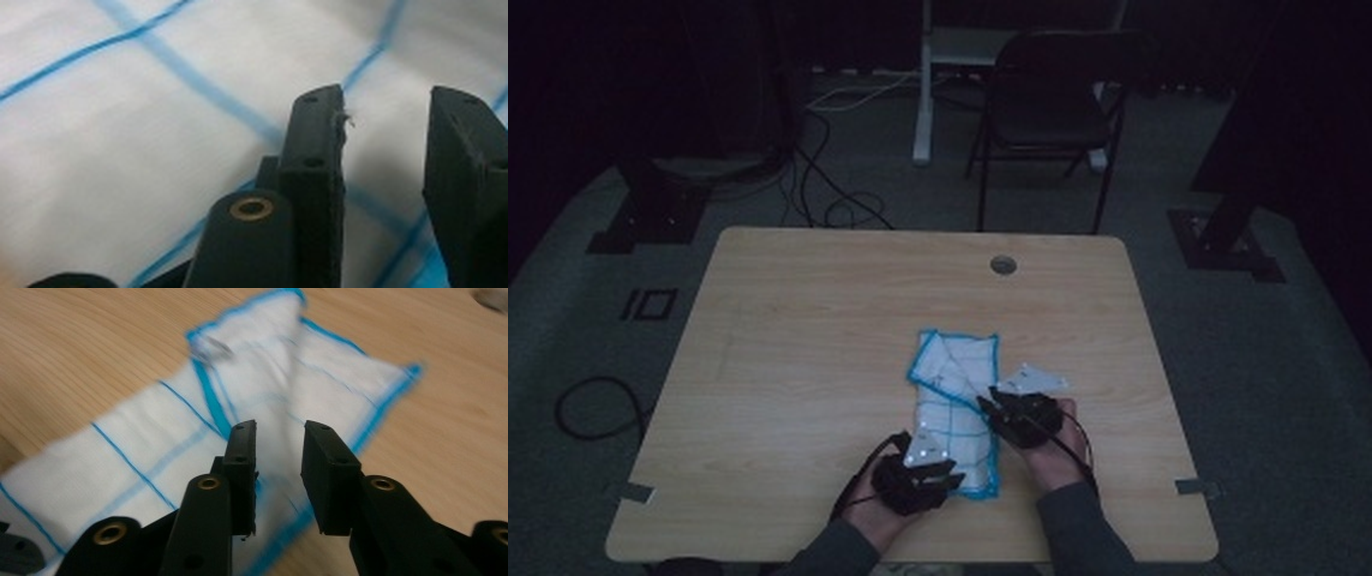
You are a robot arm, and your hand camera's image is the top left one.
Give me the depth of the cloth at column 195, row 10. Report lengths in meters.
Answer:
Maybe 0.140 m.
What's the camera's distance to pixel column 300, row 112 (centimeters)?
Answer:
Estimated at 9.2 cm.
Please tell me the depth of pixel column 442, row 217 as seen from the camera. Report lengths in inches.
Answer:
Roughly 3.3 in.
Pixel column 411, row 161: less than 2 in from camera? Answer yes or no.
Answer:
no
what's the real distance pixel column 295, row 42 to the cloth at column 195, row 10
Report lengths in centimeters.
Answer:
2.9 cm or so.
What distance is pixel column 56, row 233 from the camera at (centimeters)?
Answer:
That's 11.4 cm.
